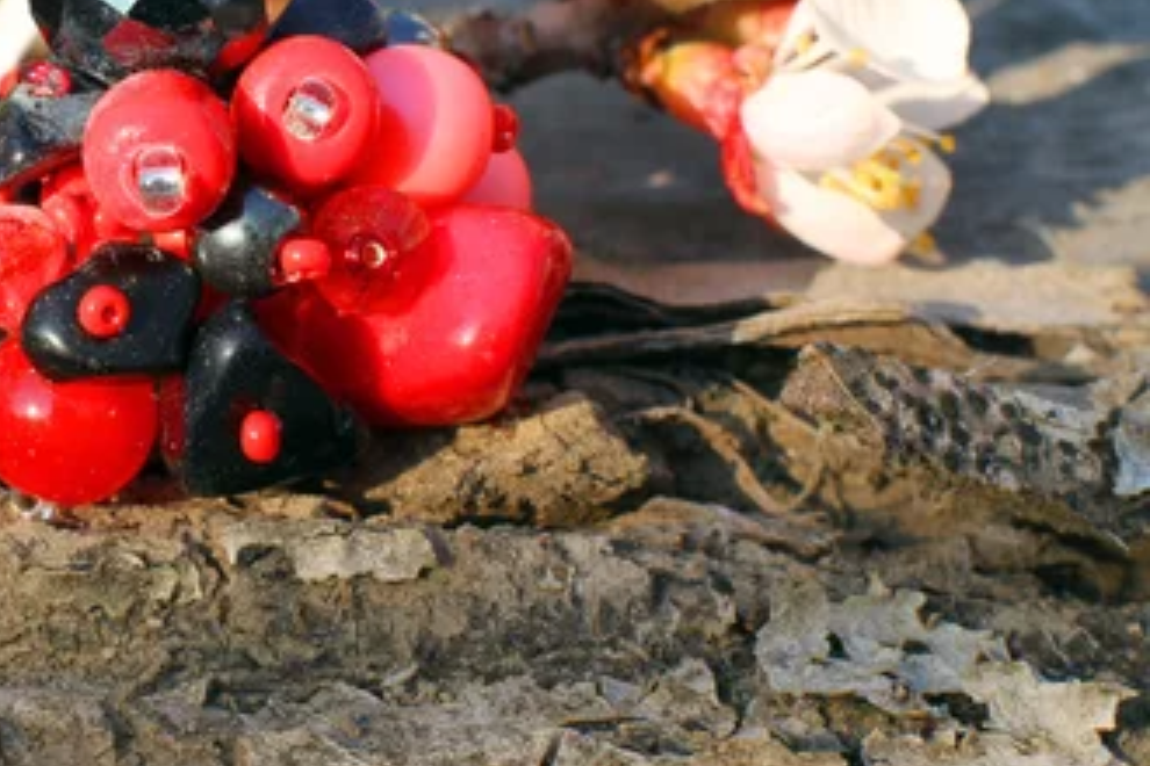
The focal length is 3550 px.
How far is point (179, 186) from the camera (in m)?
0.17
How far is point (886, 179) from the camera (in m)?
0.20
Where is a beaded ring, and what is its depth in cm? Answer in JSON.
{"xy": [200, 221], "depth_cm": 17.5}
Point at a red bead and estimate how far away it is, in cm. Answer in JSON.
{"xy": [440, 325], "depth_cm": 18.0}
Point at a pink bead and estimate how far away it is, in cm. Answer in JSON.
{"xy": [426, 127], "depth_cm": 18.1}
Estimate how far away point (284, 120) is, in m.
0.18
